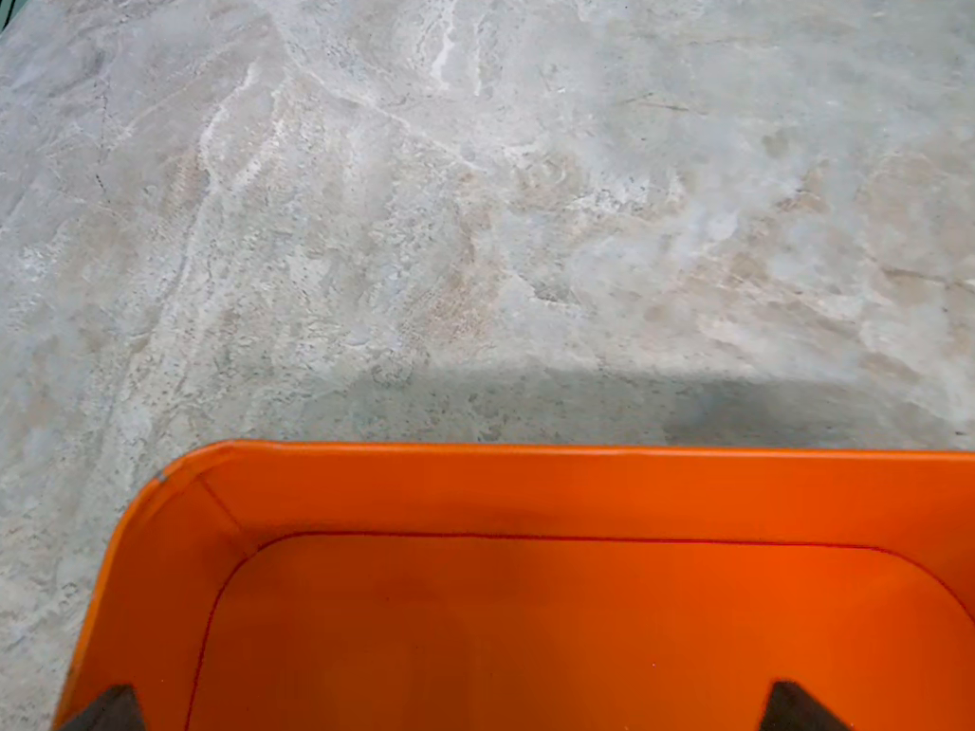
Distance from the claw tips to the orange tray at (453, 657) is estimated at six centimetres.
